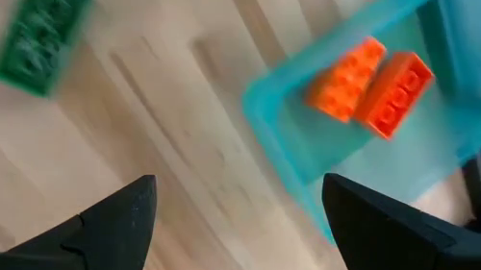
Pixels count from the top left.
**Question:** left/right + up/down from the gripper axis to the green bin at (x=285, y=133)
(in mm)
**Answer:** right: 47 millimetres and down: 32 millimetres

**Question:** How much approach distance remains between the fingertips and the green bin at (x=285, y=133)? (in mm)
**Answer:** 140 millimetres

